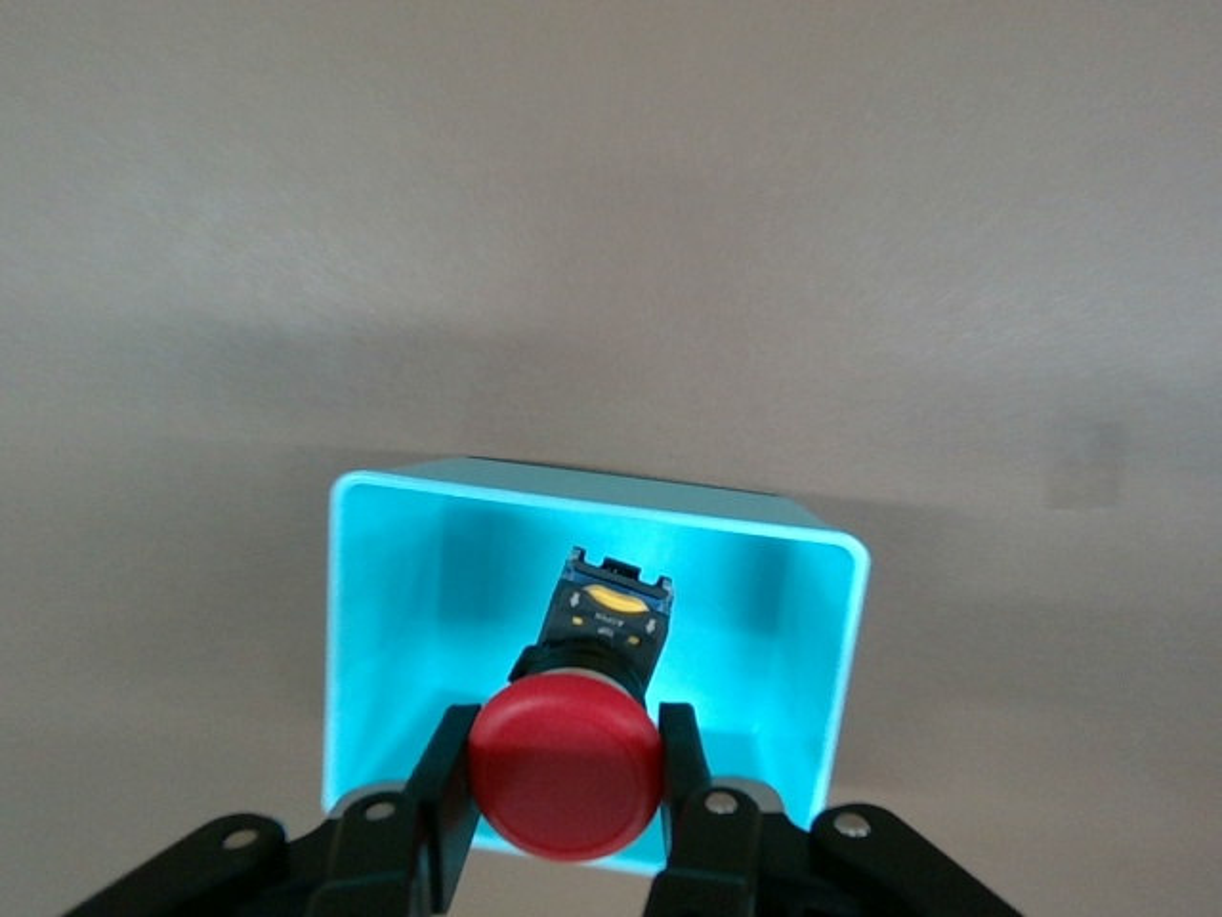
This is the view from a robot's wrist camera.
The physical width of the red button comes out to thirty-six millimetres.
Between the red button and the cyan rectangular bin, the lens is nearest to the red button.
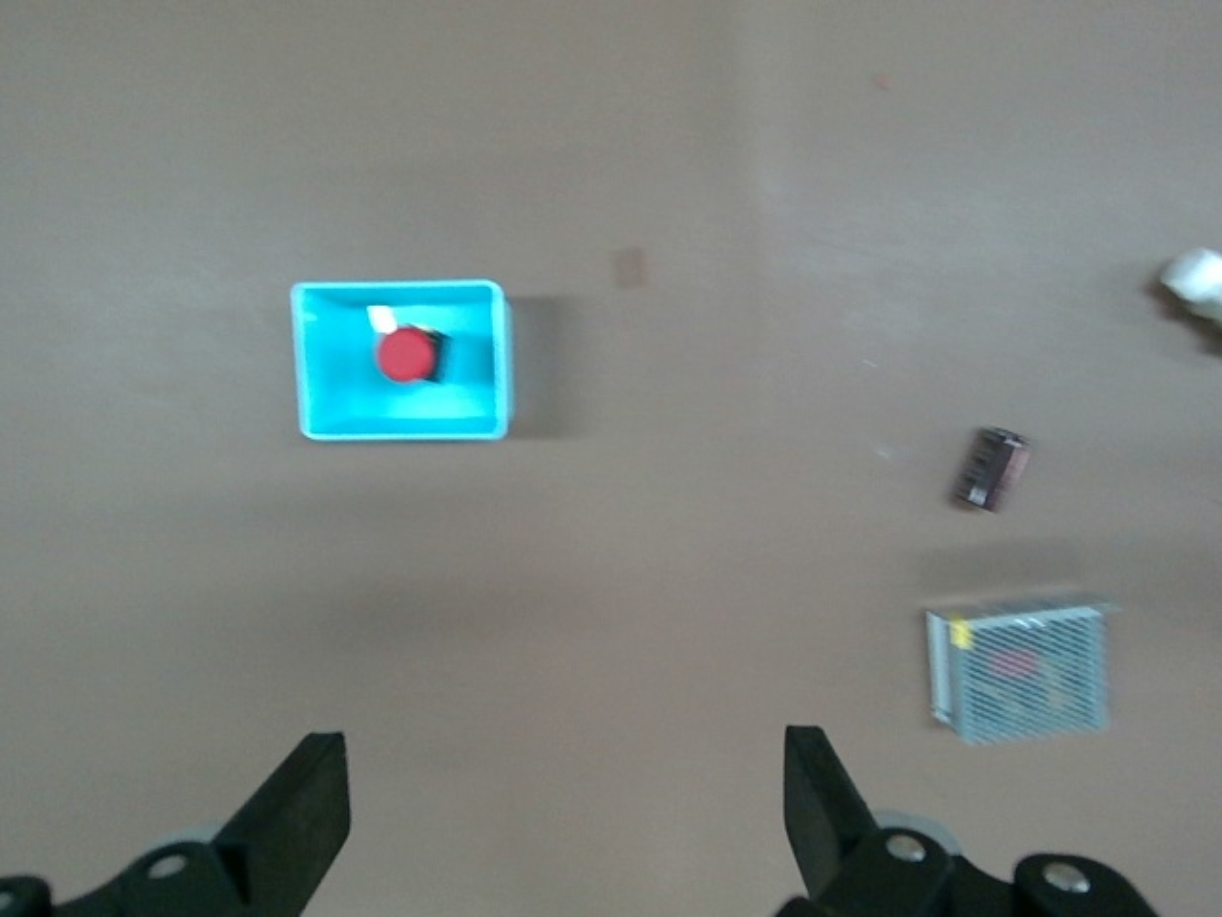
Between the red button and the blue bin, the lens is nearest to the red button.
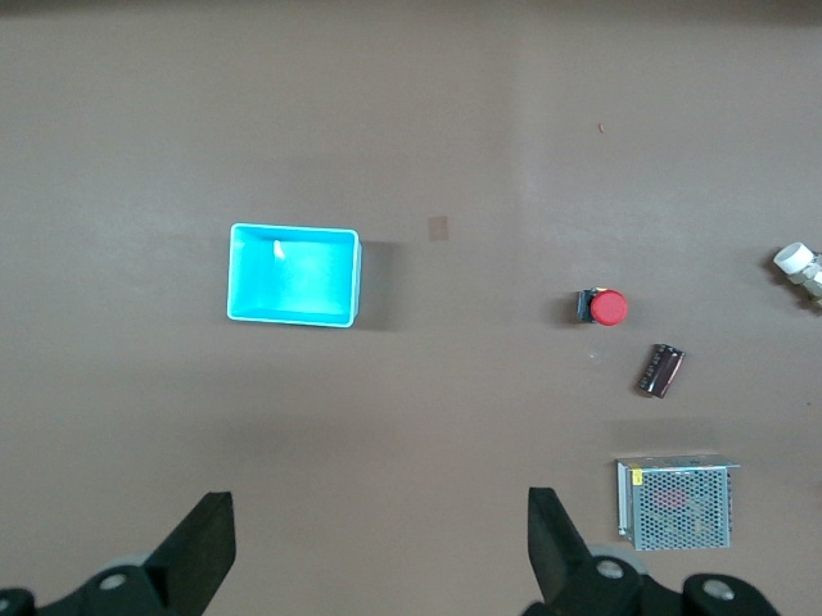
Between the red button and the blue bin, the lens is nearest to the red button.
